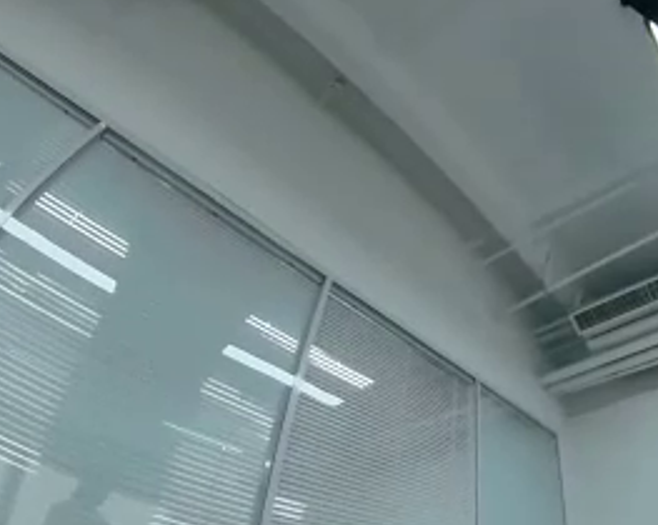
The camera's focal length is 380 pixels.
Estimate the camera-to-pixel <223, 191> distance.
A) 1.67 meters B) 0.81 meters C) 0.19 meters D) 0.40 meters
A
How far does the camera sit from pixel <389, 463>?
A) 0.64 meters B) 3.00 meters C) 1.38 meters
C
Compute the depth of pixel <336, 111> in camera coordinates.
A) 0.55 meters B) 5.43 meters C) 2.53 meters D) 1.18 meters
C
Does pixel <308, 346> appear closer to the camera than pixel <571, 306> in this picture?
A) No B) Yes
B
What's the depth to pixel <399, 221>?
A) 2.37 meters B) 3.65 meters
A
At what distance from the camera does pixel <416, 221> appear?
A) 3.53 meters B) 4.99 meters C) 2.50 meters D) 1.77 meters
C
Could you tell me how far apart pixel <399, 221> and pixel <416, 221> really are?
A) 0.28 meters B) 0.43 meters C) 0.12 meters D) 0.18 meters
D
